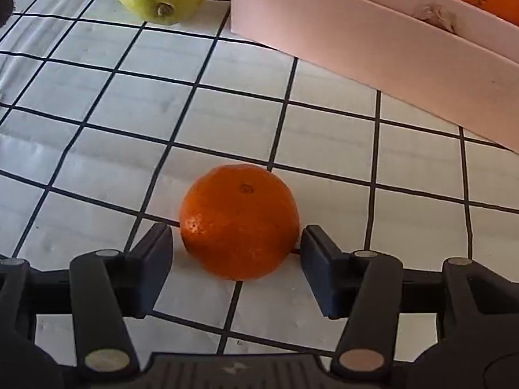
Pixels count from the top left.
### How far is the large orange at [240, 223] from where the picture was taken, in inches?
Its depth is about 4.8 in.

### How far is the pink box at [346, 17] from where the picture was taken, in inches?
Its depth is about 8.0 in.

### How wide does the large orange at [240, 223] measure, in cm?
3.6 cm

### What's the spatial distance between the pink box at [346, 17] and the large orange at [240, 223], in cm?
My estimate is 12.6 cm.

